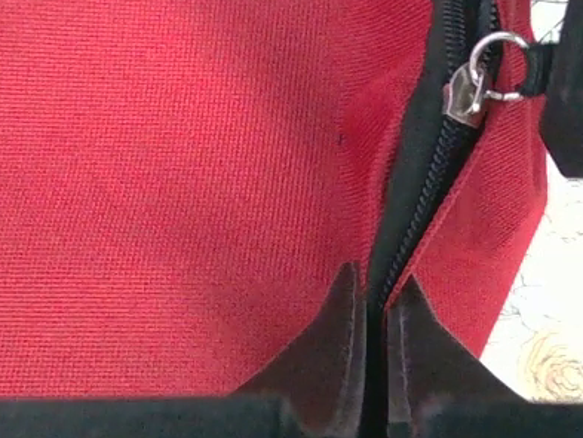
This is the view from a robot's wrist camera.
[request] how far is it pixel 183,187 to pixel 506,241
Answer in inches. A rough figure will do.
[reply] 3
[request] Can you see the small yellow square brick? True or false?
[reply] false
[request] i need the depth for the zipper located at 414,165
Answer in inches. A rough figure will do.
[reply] 5
